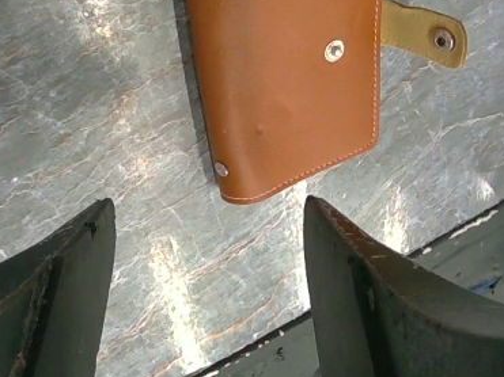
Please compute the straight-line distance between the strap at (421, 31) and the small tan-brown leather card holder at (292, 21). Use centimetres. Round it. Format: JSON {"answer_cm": 6}
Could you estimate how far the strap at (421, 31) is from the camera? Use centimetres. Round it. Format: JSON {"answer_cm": 21}
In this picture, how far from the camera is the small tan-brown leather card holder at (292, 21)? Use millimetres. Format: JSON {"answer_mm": 191}
